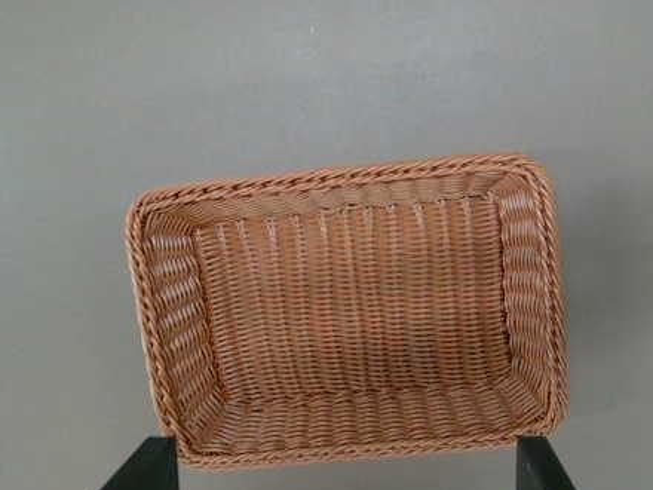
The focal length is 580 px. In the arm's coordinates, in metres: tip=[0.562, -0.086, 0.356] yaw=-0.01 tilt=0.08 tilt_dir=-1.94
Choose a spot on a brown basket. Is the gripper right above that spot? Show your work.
Brown basket: pixel (361, 311)
Where the gripper would land: (384, 236)
Offset right in the picture ≈ -0.022 m
Offset up in the picture ≈ -0.067 m
Picture right, in the arm's axes = (cos(yaw), sin(yaw)) = (cos(-0.01), sin(-0.01)) = (1.000, -0.010)
Picture up, in the arm's axes = (-sin(yaw), cos(yaw)) = (0.010, 1.000)
Move = offset right × picture right + offset up × picture up = -0.022 × (1.000, -0.010) + (-0.067) × (0.010, 1.000) = (-0.023, -0.067) m
New position = tip + move = (0.562, -0.086) + (-0.023, -0.067) = (0.539, -0.153) m
Length of the move = √((-0.023)² + (-0.067)²) = 0.071 m
Lined up (within 0.02 m)? 0.071 ≥ 0.02, so no
